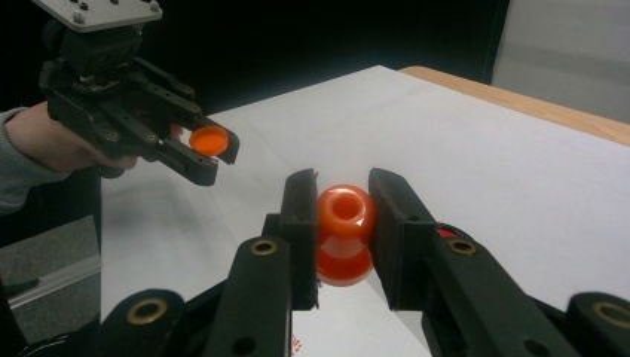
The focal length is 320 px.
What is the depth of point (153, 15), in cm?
20.8
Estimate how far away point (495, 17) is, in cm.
127.1
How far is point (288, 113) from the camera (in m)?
0.483
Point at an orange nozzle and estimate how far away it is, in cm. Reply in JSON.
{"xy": [208, 137], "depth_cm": 22.6}
